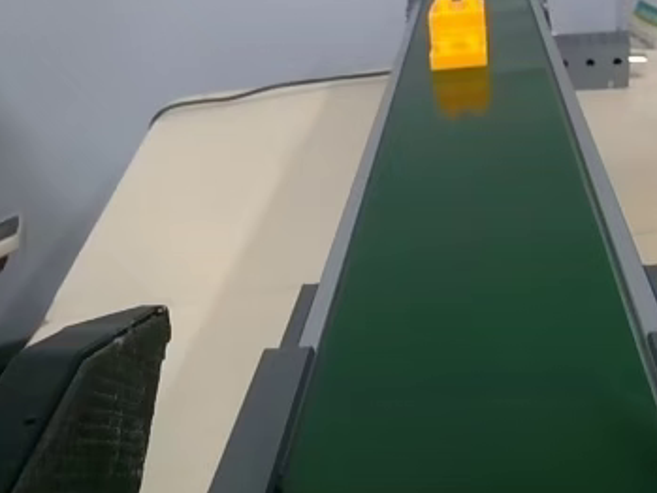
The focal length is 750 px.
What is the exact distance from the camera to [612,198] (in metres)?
0.24

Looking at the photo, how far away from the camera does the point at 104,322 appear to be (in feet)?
0.31

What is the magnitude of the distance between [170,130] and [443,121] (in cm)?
38.8

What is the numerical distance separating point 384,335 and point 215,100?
563 millimetres

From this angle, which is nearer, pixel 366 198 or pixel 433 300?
pixel 433 300

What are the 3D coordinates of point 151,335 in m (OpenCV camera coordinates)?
(-0.024, 0.012, 0.102)

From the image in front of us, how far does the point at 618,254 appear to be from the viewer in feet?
0.69

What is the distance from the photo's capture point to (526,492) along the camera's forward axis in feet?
0.44

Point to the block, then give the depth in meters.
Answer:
[458,29], 0.409 meters

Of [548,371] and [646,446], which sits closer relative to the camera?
[646,446]

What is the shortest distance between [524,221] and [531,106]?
0.12 metres

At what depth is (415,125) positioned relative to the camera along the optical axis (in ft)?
1.09

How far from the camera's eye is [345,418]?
159 mm

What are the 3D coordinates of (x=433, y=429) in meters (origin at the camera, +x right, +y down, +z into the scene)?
(0.022, 0.038, 0.153)

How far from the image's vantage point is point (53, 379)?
0.07 metres

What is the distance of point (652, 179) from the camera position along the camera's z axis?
416 millimetres

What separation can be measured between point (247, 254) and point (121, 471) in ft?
1.12
